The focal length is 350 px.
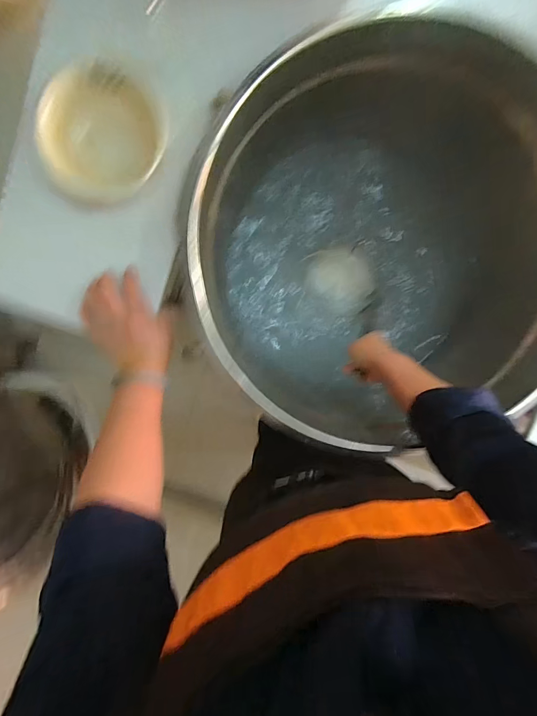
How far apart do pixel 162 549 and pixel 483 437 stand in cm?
32.9

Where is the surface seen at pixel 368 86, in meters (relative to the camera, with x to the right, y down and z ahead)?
(0.178, -0.481, 0.628)

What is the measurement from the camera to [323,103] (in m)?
0.647

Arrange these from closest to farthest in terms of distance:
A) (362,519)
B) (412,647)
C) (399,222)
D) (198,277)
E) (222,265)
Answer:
1. (412,647)
2. (362,519)
3. (198,277)
4. (222,265)
5. (399,222)

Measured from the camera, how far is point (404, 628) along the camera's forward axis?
171 millimetres

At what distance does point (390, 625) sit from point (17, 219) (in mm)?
601

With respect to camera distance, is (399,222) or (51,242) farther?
(399,222)

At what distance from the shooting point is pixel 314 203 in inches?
28.43

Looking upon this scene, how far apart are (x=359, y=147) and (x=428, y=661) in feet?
2.478

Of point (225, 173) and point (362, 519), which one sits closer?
point (362, 519)

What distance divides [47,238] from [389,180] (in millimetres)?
623

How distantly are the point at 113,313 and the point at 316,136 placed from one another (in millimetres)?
514

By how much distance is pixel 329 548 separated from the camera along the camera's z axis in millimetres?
225

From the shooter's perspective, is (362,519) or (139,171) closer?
(362,519)

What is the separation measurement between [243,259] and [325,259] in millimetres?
173

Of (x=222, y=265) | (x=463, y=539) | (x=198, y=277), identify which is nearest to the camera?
(x=463, y=539)

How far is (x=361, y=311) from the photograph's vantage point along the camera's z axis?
2.341ft

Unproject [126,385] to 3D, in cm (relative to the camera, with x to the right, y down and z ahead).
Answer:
(-17.3, 3.3, 43.2)

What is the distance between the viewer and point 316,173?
703 millimetres

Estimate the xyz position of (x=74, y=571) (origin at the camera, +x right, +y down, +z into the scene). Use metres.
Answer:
(-0.150, 0.165, 0.273)

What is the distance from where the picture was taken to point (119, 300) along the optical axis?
464 millimetres

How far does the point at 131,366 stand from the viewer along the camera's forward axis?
0.432 meters

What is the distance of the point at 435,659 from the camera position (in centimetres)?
16.0
